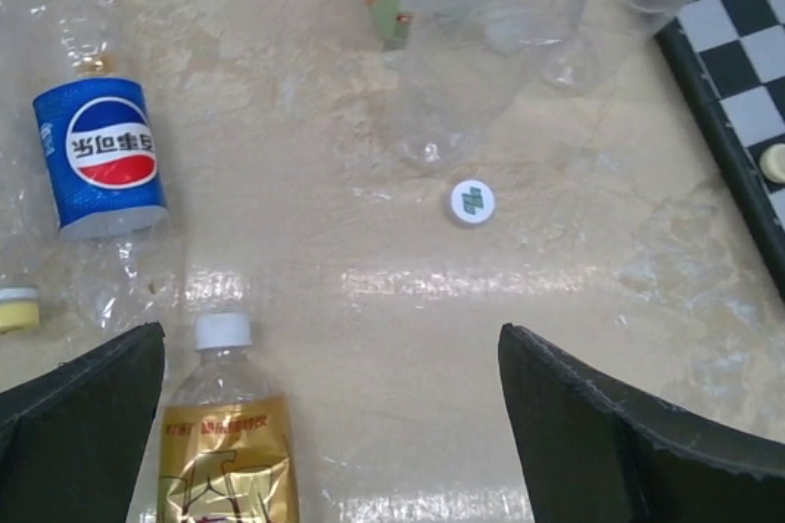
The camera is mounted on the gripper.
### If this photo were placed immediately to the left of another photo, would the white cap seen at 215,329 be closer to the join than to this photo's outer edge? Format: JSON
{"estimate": "no"}

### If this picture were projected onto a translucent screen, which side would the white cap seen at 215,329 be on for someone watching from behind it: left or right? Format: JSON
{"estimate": "right"}

